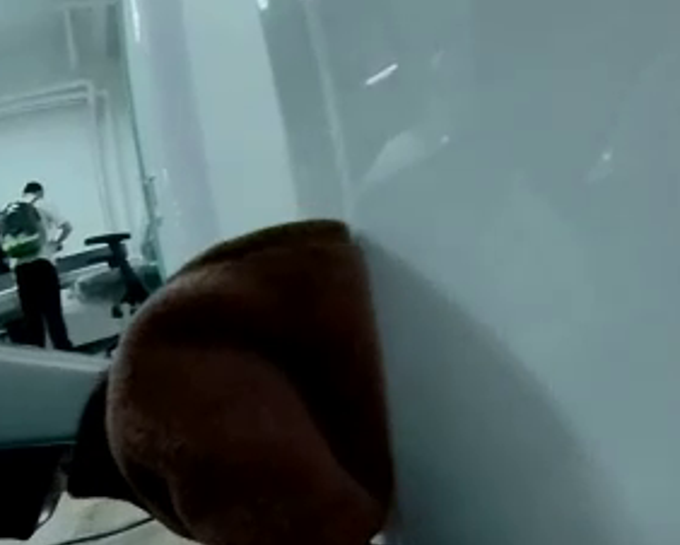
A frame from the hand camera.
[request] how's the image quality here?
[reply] it's pretty soft and blurry, with a cool blue-green tint over everything.
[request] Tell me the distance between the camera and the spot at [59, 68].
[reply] 3.44m.
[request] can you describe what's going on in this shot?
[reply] something soft and fuzzy in dark brown is up close, pressed against a smooth, shiny pale surface. off to the left in the background, a person is standing in a bright room near some equipment.
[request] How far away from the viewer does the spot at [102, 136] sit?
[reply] 3.82m.
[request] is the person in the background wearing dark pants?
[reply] yes, their pants look dark.
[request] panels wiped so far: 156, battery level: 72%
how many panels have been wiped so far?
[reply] 156 panels
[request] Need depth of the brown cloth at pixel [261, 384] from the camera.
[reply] 0.08m.
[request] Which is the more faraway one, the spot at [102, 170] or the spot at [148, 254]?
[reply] The spot at [102, 170].
